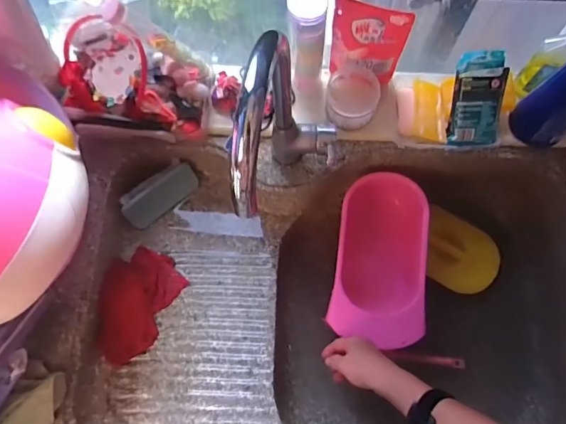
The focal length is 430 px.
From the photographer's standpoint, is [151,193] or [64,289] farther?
[151,193]

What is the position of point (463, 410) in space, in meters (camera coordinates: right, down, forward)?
(0.207, 0.227, 0.488)

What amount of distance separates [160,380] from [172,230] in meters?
0.257

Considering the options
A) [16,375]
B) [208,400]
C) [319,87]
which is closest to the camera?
[16,375]

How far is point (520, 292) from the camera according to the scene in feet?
2.719

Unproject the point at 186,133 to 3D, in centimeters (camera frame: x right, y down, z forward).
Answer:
(-15.3, -12.5, 69.1)

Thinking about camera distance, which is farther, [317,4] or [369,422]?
[369,422]

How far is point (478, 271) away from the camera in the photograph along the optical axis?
802 millimetres

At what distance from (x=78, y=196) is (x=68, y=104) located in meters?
0.296

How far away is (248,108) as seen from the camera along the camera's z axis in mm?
367

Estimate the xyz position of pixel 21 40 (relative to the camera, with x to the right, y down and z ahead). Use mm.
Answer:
(-356, -234, 598)

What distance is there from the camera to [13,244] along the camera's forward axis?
39.4 cm

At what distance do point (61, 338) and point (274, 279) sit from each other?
1.084 feet

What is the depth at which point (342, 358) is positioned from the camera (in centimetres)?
63.4

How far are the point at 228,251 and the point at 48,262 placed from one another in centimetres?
37.0

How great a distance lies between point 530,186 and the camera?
0.754 meters

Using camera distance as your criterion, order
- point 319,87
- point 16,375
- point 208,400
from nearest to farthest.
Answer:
point 16,375
point 208,400
point 319,87

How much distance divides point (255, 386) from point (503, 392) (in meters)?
0.446

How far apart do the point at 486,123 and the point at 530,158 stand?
0.462ft

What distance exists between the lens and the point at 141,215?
749mm

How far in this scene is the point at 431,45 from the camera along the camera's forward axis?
78.9 centimetres

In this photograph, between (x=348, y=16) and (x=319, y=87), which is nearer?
(x=348, y=16)

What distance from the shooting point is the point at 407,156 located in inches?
28.66
